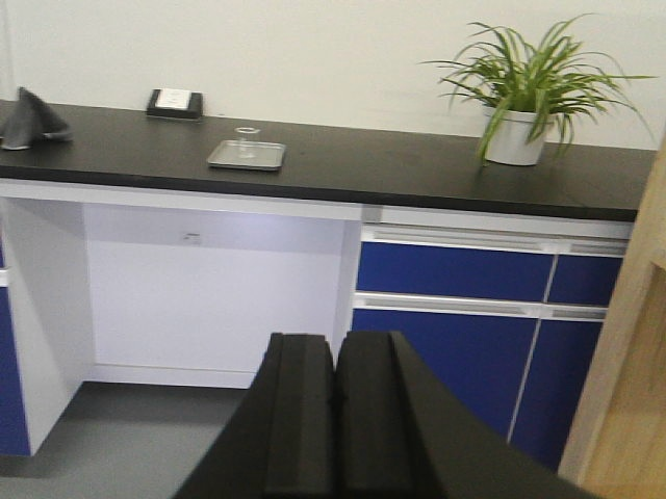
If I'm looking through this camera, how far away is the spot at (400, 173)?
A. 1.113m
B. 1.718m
A.
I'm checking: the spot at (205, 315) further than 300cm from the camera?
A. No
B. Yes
A.
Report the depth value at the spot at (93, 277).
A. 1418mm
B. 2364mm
A.
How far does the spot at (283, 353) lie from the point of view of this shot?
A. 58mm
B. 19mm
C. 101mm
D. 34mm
C.
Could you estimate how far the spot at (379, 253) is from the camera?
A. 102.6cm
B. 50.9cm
A.
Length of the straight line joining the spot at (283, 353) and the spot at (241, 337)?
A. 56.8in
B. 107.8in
A.
